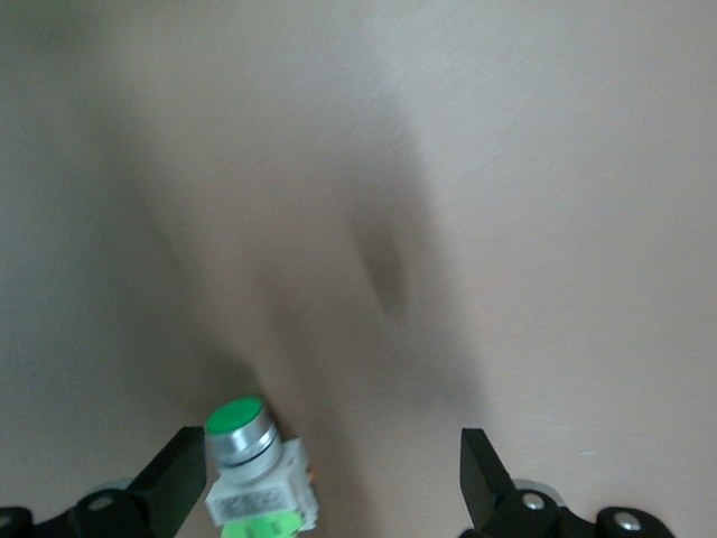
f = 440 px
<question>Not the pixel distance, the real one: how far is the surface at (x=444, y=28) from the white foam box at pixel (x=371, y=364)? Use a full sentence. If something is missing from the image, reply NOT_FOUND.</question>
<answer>NOT_FOUND</answer>
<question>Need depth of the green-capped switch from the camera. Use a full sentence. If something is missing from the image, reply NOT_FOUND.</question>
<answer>From the lens, the green-capped switch is about 183 mm away.</answer>
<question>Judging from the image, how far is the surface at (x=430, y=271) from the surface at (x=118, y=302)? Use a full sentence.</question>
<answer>The Euclidean distance from the surface at (x=430, y=271) to the surface at (x=118, y=302) measures 141 mm.</answer>
